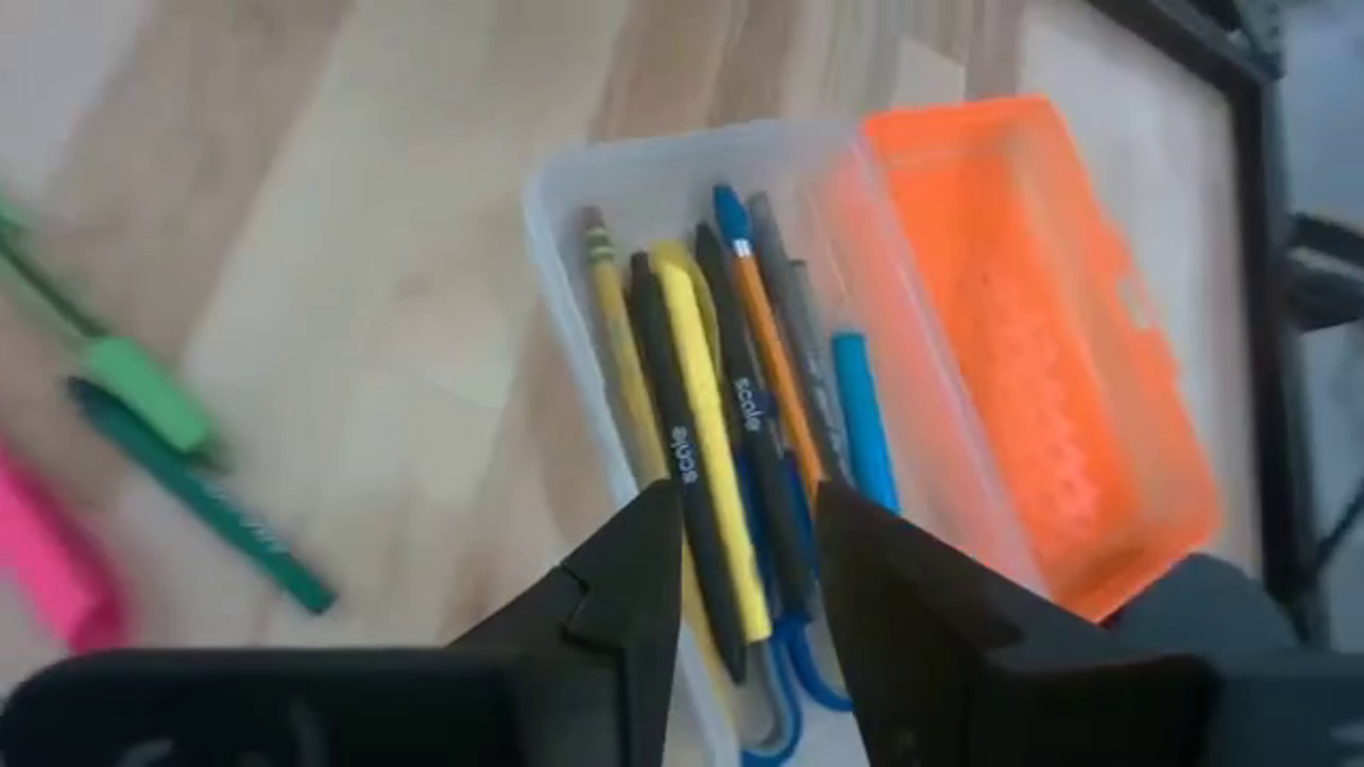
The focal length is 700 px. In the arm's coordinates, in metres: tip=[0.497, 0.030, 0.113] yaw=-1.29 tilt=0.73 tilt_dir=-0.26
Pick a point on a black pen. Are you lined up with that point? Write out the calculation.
Black pen: at (646, 290)
Where the gripper would land, going straight down: (553, 536)
Error right in the picture ≈ 0.026 m
Error up in the picture ≈ 0.082 m
Picture right, in the arm's axes = (cos(yaw), sin(yaw)) = (cos(-1.29), sin(-1.29)) = (0.277, -0.961)
Picture up, in the arm's axes = (-sin(yaw), cos(yaw)) = (0.961, 0.277)
Move = error right · picture right + error up · picture up = 0.026 · (0.277, -0.961) + 0.082 · (0.961, 0.277) = (0.086, -0.002) m
Goal = tip + move = (0.497, 0.030) + (0.086, -0.002) = (0.583, 0.028) m
Length of the move = √(0.086² + (-0.002)²) = 0.086 m
Lined up (within 0.02 m)? 0.086 ≥ 0.02, so no
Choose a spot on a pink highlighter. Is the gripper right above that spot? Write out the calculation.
Pink highlighter: at (54, 561)
Where the gripper would land, going straight down: (553, 536)
Error right in the picture ≈ -0.120 m
Error up in the picture ≈ -0.008 m
Picture right, in the arm's axes = (cos(yaw), sin(yaw)) = (cos(-1.29), sin(-1.29)) = (0.277, -0.961)
Picture up, in the arm's axes = (-sin(yaw), cos(yaw)) = (0.961, 0.277)
Move = error right · picture right + error up · picture up = -0.120 · (0.277, -0.961) + (-0.008) · (0.961, 0.277) = (-0.041, 0.113) m
Goal = tip + move = (0.497, 0.030) + (-0.041, 0.113) = (0.456, 0.143) m
Length of the move = √((-0.041)² + 0.113²) = 0.120 m
Lined up (within 0.02 m)? 0.120 ≥ 0.02, so no
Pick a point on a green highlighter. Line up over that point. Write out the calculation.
Green highlighter: at (120, 365)
Where the gripper would land, going straight down: (553, 536)
Error right in the picture ≈ -0.116 m
Error up in the picture ≈ 0.040 m
Picture right, in the arm's axes = (cos(yaw), sin(yaw)) = (cos(-1.29), sin(-1.29)) = (0.277, -0.961)
Picture up, in the arm's axes = (-sin(yaw), cos(yaw)) = (0.961, 0.277)
Move = error right · picture right + error up · picture up = -0.116 · (0.277, -0.961) + 0.040 · (0.961, 0.277) = (0.006, 0.123) m
Goal = tip + move = (0.497, 0.030) + (0.006, 0.123) = (0.503, 0.153) m
Length of the move = √(0.006² + 0.123²) = 0.123 m
Lined up to begin with (within 0.02 m)? 0.123 ≥ 0.02, so no
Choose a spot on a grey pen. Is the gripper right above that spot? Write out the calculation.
Grey pen: at (793, 305)
Where the gripper would land, going straight down: (553, 536)
Error right in the picture ≈ 0.083 m
Error up in the picture ≈ 0.084 m
Picture right, in the arm's axes = (cos(yaw), sin(yaw)) = (cos(-1.29), sin(-1.29)) = (0.277, -0.961)
Picture up, in the arm's axes = (-sin(yaw), cos(yaw)) = (0.961, 0.277)
Move = error right · picture right + error up · picture up = 0.083 · (0.277, -0.961) + 0.084 · (0.961, 0.277) = (0.104, -0.056) m
Goal = tip + move = (0.497, 0.030) + (0.104, -0.056) = (0.601, -0.026) m
Length of the move = √(0.104² + (-0.056)²) = 0.118 m
Lined up (within 0.02 m)? 0.118 ≥ 0.02, so no
